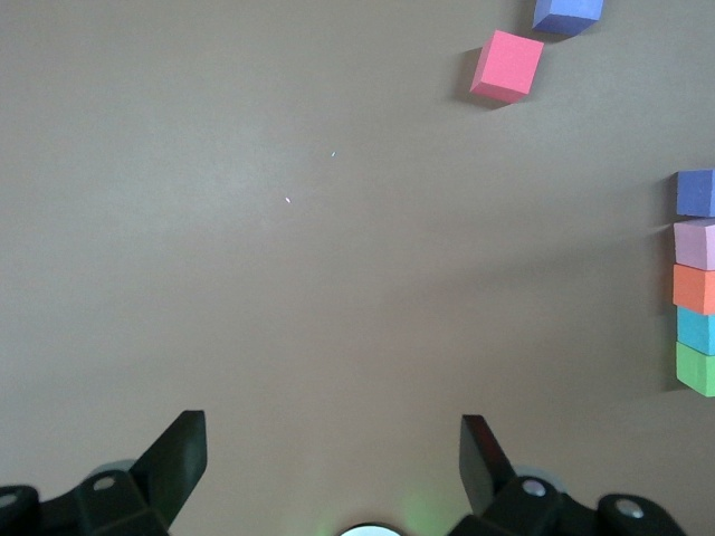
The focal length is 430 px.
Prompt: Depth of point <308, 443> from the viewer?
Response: I'd estimate 26.8 inches.

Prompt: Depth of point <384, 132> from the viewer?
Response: I'd estimate 23.1 inches.

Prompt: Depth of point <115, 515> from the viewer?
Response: I'd estimate 3.6 inches.

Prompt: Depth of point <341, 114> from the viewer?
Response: I'd estimate 23.0 inches.

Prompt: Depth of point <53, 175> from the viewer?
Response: I'd estimate 23.8 inches.

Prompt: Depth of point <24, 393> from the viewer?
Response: I'd estimate 26.4 inches.

